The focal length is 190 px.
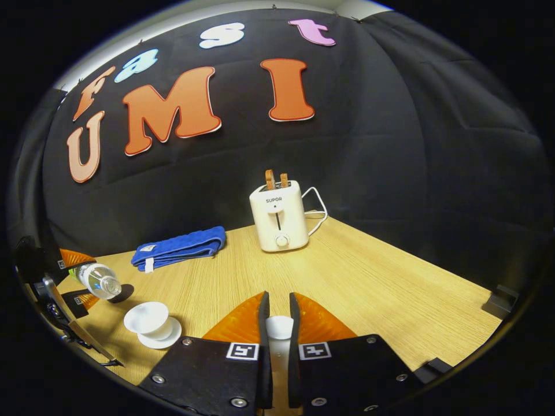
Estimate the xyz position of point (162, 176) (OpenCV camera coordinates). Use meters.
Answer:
(-0.400, -0.127, 0.548)

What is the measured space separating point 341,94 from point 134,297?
96.8 cm

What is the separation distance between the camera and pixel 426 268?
232 millimetres

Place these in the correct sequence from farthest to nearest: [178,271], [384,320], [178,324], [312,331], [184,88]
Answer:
[184,88]
[178,271]
[178,324]
[384,320]
[312,331]

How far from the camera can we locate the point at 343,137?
0.63 metres

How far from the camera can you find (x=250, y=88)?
0.51 m

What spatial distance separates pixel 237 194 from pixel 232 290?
40.5 centimetres

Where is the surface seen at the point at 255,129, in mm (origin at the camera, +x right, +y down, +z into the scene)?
(-72, -299, 570)

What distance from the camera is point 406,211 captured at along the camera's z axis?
55.9 cm

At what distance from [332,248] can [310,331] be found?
1.152ft

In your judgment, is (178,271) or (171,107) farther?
(171,107)

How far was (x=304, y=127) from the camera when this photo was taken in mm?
597

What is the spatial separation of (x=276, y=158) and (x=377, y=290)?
542mm

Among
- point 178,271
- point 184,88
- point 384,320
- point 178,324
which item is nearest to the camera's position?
point 384,320

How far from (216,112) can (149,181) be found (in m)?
0.36

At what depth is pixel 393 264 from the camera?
0.28 m

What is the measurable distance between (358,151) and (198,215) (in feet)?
2.12

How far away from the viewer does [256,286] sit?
31.5 centimetres

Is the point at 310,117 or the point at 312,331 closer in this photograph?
the point at 312,331

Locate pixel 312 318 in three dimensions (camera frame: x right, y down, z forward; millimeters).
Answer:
(21, 75, 92)

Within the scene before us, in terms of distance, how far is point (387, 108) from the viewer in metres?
0.48

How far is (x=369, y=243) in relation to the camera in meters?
0.39
